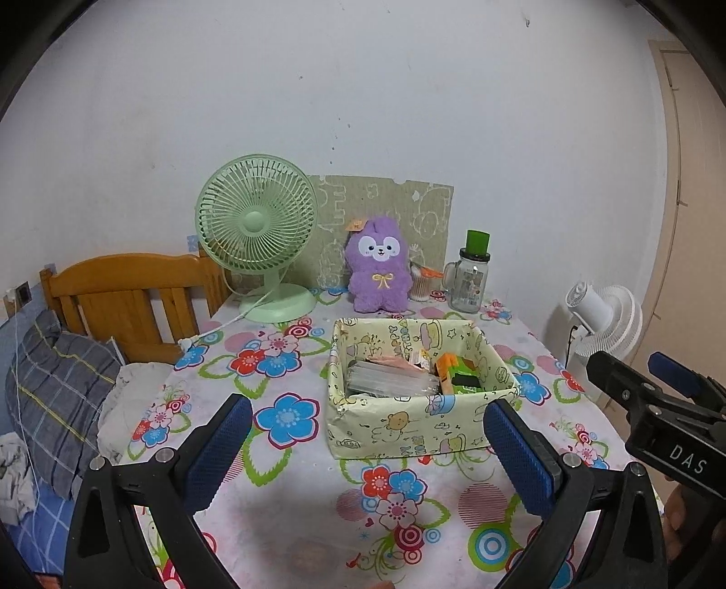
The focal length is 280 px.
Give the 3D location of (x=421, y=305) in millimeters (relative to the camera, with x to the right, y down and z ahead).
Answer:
(129, -26, 635)

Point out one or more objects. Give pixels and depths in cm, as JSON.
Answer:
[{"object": "green lid", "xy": [477, 242], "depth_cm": 55.3}, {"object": "pale yellow cartoon-print box", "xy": [420, 410], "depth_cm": 23.5}, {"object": "green desk fan", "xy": [259, 236], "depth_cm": 41.8}, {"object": "purple plush bunny", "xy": [378, 271], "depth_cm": 57.4}, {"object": "wooden headboard", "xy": [127, 304], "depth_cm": 62.7}]

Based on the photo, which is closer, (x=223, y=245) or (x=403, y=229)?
(x=223, y=245)

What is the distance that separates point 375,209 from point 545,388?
1.730 ft

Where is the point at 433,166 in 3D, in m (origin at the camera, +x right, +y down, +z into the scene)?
(0.161, -0.361, 0.587)

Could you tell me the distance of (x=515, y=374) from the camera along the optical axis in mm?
418

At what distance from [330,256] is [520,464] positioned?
0.648 meters

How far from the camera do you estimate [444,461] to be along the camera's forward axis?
0.912 feet

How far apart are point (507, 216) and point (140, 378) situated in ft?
3.283

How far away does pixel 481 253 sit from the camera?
56.1cm

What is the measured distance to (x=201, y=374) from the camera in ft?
1.242

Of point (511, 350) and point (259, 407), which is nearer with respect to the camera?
point (259, 407)

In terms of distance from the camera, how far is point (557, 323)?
831 millimetres

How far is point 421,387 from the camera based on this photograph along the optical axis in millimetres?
290

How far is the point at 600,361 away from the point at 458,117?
2.186ft

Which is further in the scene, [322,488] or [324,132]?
[324,132]

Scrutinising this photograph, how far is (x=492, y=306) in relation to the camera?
65.9 centimetres

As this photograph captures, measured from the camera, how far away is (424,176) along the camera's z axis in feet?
1.961
